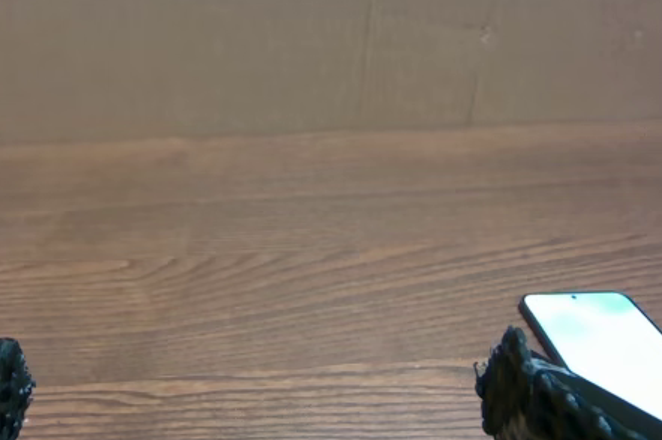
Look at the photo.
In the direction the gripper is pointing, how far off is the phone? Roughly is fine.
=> ~167 mm
